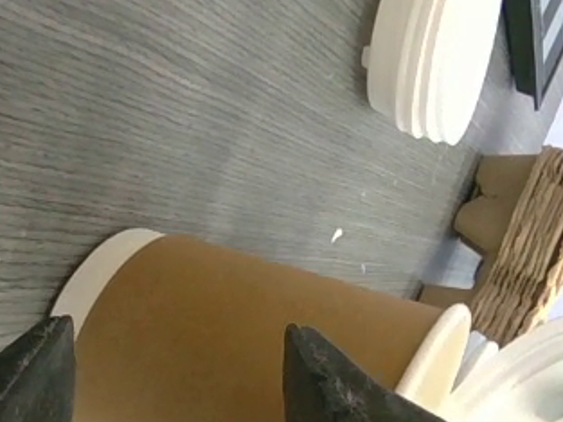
> In three-dimensional space, how far apart are the point at 42,38 and the point at 477,239?
470mm
> How far from the camera would you say the point at 144,266 is?
200mm
> From where the camera sits, does the point at 477,239 lie nearer than the point at 229,336?
nope
